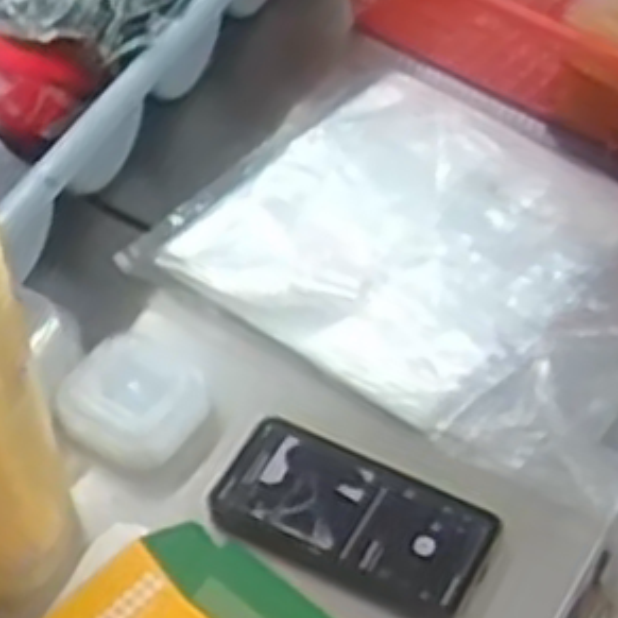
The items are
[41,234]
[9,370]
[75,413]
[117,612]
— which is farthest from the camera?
[41,234]

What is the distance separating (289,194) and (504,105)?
203 mm

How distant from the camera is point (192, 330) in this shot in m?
0.903

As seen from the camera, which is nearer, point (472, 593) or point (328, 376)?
point (472, 593)

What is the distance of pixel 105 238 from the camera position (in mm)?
957

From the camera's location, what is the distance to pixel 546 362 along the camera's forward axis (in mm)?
851

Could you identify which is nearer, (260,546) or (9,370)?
(9,370)

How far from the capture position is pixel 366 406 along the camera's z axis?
32.99 inches

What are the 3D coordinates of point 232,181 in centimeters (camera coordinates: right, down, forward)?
(-5.5, -9.1, 97.2)

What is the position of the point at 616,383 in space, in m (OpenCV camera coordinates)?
(0.190, 0.046, 0.834)

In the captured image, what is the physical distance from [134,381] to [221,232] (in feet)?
0.452

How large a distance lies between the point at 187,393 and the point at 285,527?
11.8 centimetres

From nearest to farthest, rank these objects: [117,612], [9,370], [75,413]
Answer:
[9,370] → [117,612] → [75,413]

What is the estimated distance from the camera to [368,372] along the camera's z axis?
0.851m

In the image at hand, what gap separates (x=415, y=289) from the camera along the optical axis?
0.894 metres

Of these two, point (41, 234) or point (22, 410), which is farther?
point (41, 234)

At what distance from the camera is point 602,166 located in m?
1.000

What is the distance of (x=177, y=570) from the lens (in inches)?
29.87

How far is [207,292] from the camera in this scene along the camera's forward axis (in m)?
0.889

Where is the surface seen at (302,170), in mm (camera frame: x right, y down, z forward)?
(-5, -98, 969)

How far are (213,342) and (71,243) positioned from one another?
0.136 meters

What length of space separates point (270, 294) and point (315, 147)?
15.6 cm

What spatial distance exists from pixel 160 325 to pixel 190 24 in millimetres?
239
